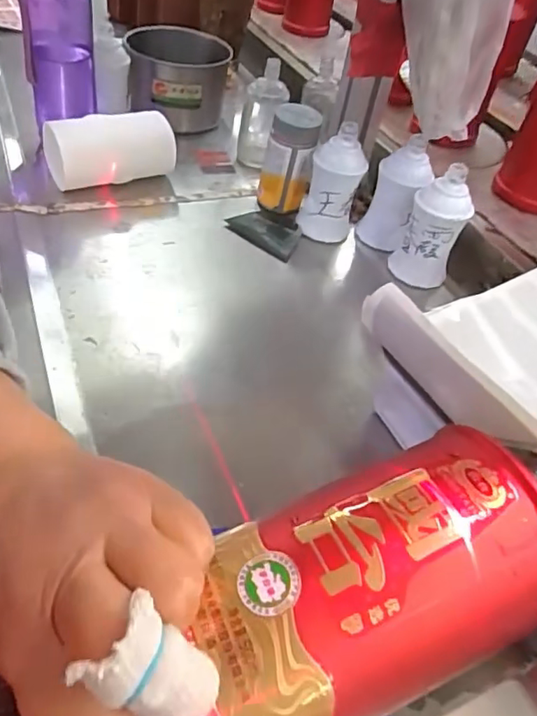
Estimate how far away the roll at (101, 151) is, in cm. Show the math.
Opposite edges: (44, 156), (175, 138)
Actual size ≈ 14.5 cm
Size in pixels = √((175 − 44)² + (156 − 138)²) = 132 px
Focal length ≈ 550 px
Depth = focal length × actual size ÷ size in pixels = 550 × 14.5 ÷ 132 = 60.4 cm
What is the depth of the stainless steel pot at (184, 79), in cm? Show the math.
Opposite edges: (125, 49), (232, 50)
Actual size ≈ 14.3 cm
Size in pixels = √((232 − 125)² + (50 − 49)²) = 107 px
Depth = focal length × actual size ÷ size in pixels = 550 × 14.3 ÷ 107 = 73.5 cm
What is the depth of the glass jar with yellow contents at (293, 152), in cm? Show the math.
Opposite edges: (301, 103), (275, 212)
Actual size ≈ 12.2 cm
Size in pixels = √((301 − 275)² + (212 − 103)²) = 112 px
Depth = focal length × actual size ÷ size in pixels = 550 × 12.2 ÷ 112 = 59.9 cm
